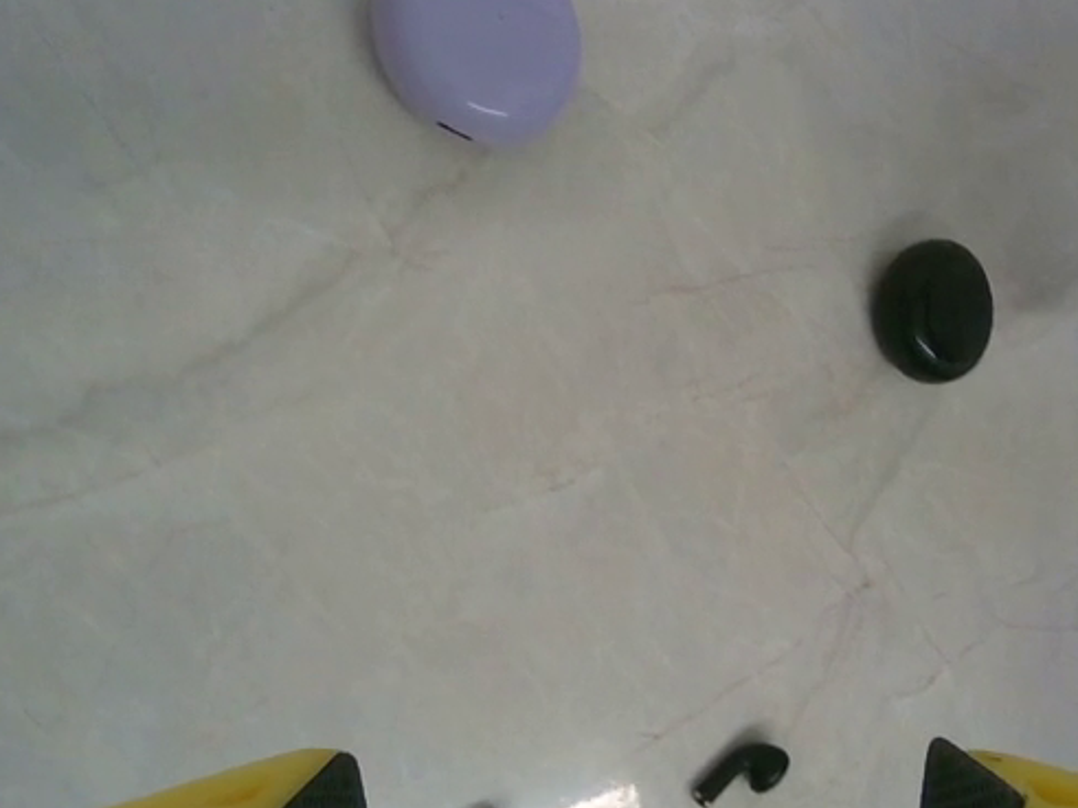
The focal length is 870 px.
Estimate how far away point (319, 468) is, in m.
0.194
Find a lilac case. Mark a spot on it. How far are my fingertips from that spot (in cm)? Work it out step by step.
Where the fingertips would meet: pixel (646, 796), depth ≈ 9.3 cm
Lilac case: pixel (473, 23), depth ≈ 19.2 cm
Ahead = object depth - fingertip depth = 19.2 - 9.3 = 9.9 cm
Right of the fingertips ≈ -3.8 cm
Down from the fingertips ≈ -13.5 cm
Distance = sqrt(ahead^2 + right^2 + down^2) = sqrt(9.9^2 + (-3.8)^2 + (-13.5)^2) = 17.2 cm
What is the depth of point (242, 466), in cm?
18.5
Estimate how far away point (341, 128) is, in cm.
19.4
